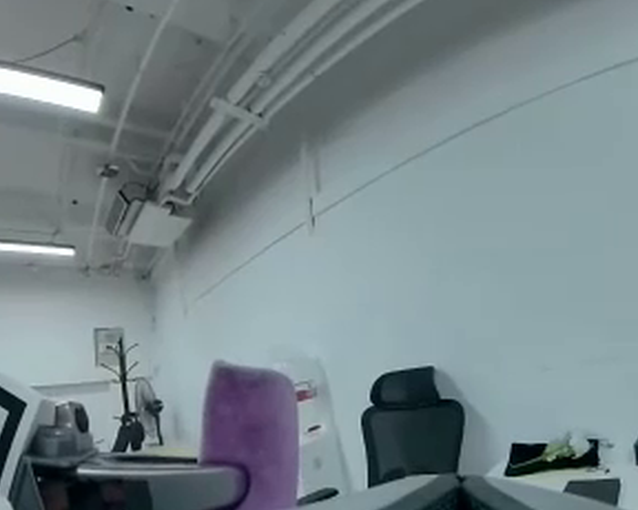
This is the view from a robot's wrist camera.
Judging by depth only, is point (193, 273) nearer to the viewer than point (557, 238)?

no

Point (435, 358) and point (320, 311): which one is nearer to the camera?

point (435, 358)

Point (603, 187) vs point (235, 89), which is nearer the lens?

point (603, 187)

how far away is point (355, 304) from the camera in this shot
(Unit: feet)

5.8

